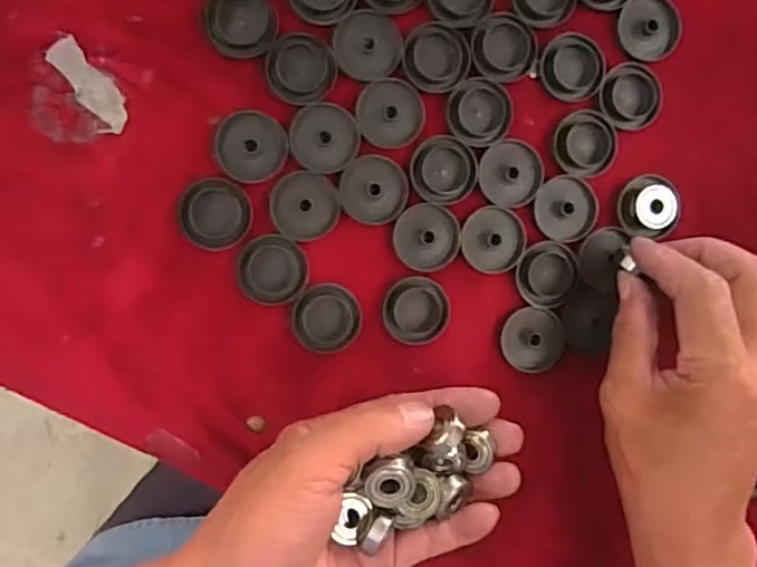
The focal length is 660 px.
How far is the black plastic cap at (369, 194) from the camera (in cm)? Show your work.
Edges: (373, 154), (373, 225)
Actual size ≈ 3.4 cm
Apparent size = 225 - 154 = 71 px
Distance = focal length × actual size / apparent size = 660 × 3.4 / 71 = 31.6 cm
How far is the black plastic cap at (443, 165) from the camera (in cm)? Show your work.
Edges: (444, 135), (444, 205)
Actual size ≈ 3.4 cm
Apparent size = 205 - 135 = 70 px
Distance = focal length × actual size / apparent size = 660 × 3.4 / 70 = 32.1 cm
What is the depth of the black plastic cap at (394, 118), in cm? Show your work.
Edges: (389, 78), (389, 150)
Actual size ≈ 3.5 cm
Apparent size = 150 - 78 = 72 px
Distance = focal length × actual size / apparent size = 660 × 3.5 / 72 = 32.1 cm
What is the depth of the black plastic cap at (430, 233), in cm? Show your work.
Edges: (425, 202), (425, 272)
Actual size ≈ 3.5 cm
Apparent size = 272 - 202 = 70 px
Distance = focal length × actual size / apparent size = 660 × 3.5 / 70 = 33.0 cm
